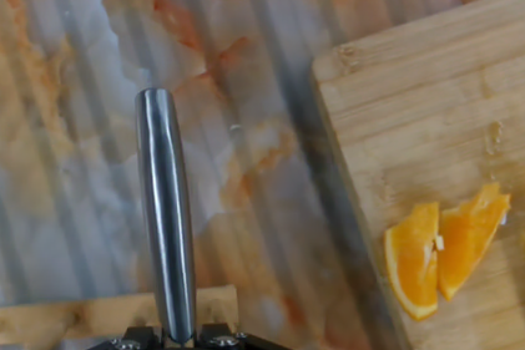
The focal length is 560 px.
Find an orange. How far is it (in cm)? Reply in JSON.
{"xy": [472, 221], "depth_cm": 31.2}
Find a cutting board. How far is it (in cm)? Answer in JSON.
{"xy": [449, 90], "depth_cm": 34.1}
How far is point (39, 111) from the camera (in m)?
0.37
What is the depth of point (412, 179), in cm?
33.9
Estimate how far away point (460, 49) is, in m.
0.34
